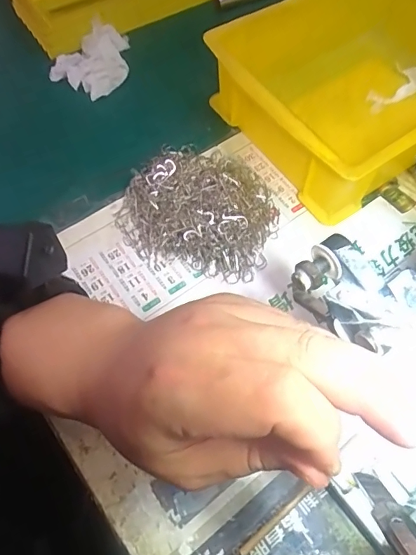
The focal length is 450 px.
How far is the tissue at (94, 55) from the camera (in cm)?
43.2
